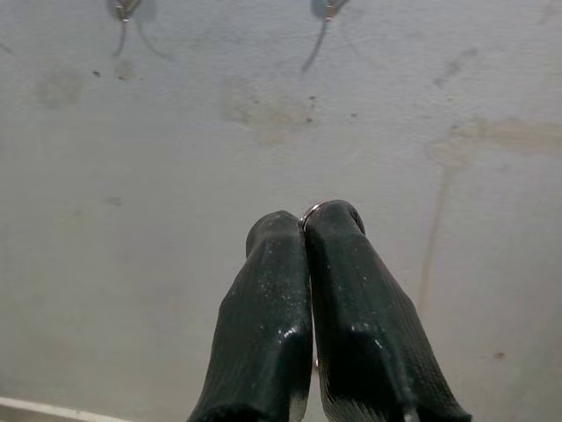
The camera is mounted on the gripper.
1. is the camera less than 1000 mm away from pixel [176, 136]
yes
2. Camera-to-pixel [343, 63] range?
The camera is separated from pixel [343, 63] by 413 mm.
3. What depth does the camera see pixel [277, 116] at?
Pixel [277, 116] lies at roughly 456 mm from the camera.
